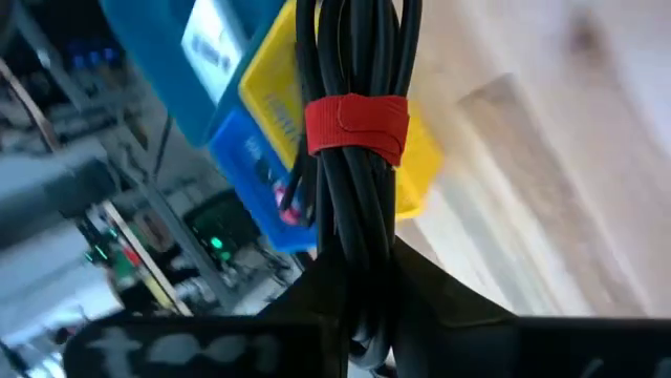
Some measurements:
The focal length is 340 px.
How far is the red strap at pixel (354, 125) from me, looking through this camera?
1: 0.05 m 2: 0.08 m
2
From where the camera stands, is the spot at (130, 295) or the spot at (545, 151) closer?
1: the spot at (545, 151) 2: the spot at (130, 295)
1
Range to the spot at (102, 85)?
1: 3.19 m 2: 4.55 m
1
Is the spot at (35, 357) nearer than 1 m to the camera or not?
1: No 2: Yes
1
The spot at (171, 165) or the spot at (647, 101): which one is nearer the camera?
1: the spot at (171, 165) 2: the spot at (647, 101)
2
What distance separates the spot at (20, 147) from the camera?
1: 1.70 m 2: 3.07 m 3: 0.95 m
2
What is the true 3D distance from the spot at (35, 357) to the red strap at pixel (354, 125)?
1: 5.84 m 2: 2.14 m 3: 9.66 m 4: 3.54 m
4
